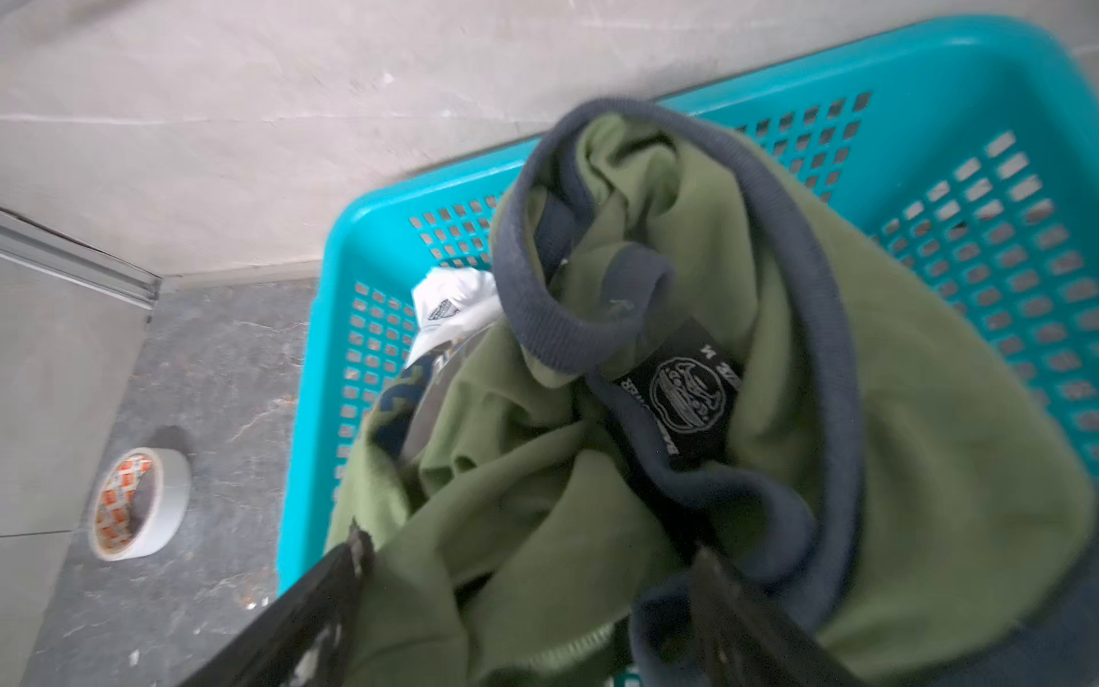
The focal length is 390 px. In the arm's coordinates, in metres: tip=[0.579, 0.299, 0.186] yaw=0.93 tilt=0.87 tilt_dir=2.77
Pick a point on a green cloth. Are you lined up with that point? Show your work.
Green cloth: at (975, 525)
Where the gripper would land if lowered vertically: (605, 520)
Gap right in the image: about 0.100 m
Gap up in the image: about 0.008 m
Image right, in the arm's axes = (cos(yaw), sin(yaw)) = (cos(0.93), sin(0.93)) = (0.598, 0.802)
Image up, in the arm's axes = (-sin(yaw), cos(yaw)) = (-0.802, 0.598)
Move = gap right * image right + gap up * image up = 0.100 * (0.598, 0.802) + 0.008 * (-0.802, 0.598) = (0.053, 0.085) m
New position = tip + move = (0.579, 0.299) + (0.053, 0.085) = (0.632, 0.384) m
Length of the move = sqrt(0.053^2 + 0.085^2) = 0.100 m
Lined up (within 0.02 m)? 0.100 >= 0.02, so no
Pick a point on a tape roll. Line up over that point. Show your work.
Tape roll: at (162, 466)
Where the gripper would land if lowered vertically: (605, 520)
Gap right in the image: about -0.391 m
Gap up in the image: about 0.040 m
Image right, in the arm's axes = (cos(yaw), sin(yaw)) = (cos(0.93), sin(0.93)) = (0.598, 0.802)
Image up, in the arm's axes = (-sin(yaw), cos(yaw)) = (-0.802, 0.598)
Move = gap right * image right + gap up * image up = -0.391 * (0.598, 0.802) + 0.040 * (-0.802, 0.598) = (-0.266, -0.290) m
New position = tip + move = (0.579, 0.299) + (-0.266, -0.290) = (0.313, 0.009) m
Length of the move = sqrt((-0.266)^2 + (-0.290)^2) = 0.394 m
Lined up before the move (within 0.02 m)? 0.394 >= 0.02, so no
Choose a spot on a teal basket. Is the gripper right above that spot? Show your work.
Teal basket: at (933, 125)
Where the gripper would land if lowered vertically: (605, 520)
Gap right in the image: about 0.175 m
Gap up in the image: about 0.165 m
Image right, in the arm's axes = (cos(yaw), sin(yaw)) = (cos(0.93), sin(0.93)) = (0.598, 0.802)
Image up, in the arm's axes = (-sin(yaw), cos(yaw)) = (-0.802, 0.598)
Move = gap right * image right + gap up * image up = 0.175 * (0.598, 0.802) + 0.165 * (-0.802, 0.598) = (-0.028, 0.239) m
New position = tip + move = (0.579, 0.299) + (-0.028, 0.239) = (0.551, 0.538) m
Length of the move = sqrt((-0.028)^2 + 0.239^2) = 0.241 m
Lined up (within 0.02 m)? 0.241 >= 0.02, so no
